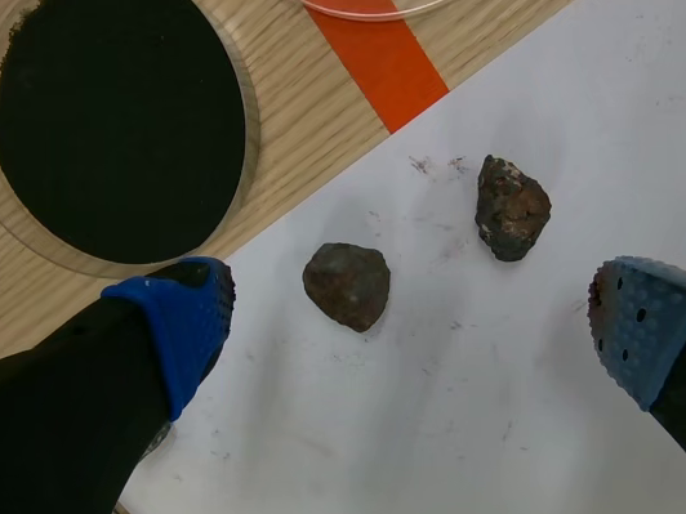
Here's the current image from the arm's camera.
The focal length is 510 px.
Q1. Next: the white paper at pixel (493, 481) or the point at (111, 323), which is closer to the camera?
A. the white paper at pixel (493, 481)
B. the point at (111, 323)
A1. B

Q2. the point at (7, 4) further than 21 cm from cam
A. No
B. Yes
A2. A

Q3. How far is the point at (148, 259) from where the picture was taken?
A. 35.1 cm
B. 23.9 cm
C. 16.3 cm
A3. C

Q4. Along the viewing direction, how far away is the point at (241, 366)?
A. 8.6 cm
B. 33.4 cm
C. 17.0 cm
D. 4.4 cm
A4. C

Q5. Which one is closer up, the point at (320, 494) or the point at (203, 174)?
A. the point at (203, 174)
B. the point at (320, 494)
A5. A

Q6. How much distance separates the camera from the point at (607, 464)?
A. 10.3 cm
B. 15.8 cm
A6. B

